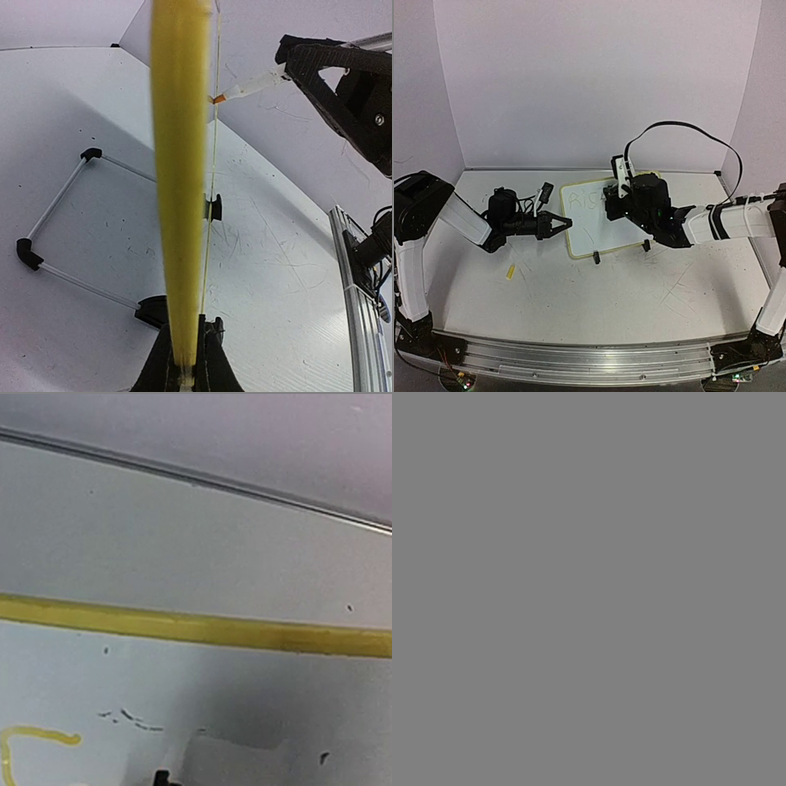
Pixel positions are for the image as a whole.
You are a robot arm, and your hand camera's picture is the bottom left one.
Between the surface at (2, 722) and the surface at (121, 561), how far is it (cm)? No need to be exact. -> About 31 cm apart.
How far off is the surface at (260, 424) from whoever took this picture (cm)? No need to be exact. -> Its depth is about 49 cm.
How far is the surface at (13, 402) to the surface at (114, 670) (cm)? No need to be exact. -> About 55 cm.
